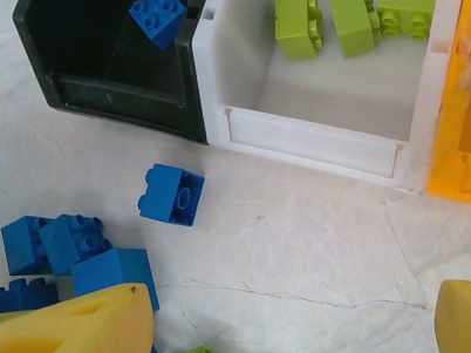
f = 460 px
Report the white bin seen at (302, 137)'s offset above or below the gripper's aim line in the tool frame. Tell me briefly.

Move 3.5 centimeters down.

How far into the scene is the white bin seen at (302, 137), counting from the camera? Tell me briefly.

I'd estimate 23.8 centimeters.

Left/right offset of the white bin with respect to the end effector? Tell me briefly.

Looks like 0.7 centimeters right.

